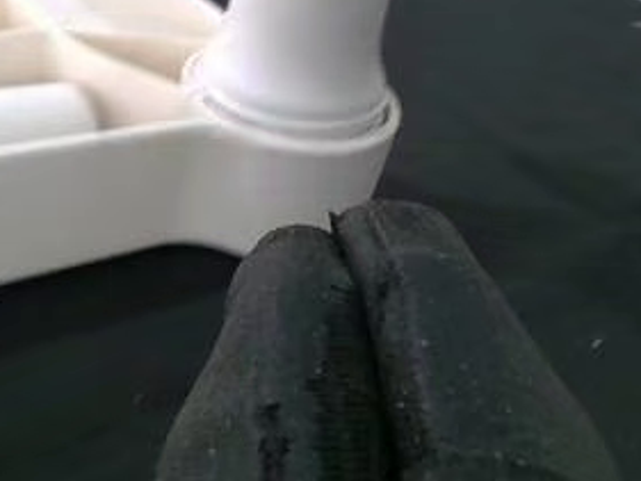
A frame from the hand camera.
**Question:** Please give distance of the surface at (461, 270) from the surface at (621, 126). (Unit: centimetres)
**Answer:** 30.3 centimetres.

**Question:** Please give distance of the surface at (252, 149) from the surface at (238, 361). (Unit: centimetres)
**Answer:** 15.2 centimetres.

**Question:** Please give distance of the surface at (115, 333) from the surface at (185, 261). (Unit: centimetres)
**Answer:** 3.9 centimetres.

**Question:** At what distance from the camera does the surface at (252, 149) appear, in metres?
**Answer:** 0.220 metres.

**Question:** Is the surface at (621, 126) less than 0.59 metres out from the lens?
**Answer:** Yes.

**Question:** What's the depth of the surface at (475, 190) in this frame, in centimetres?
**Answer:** 29.5 centimetres.

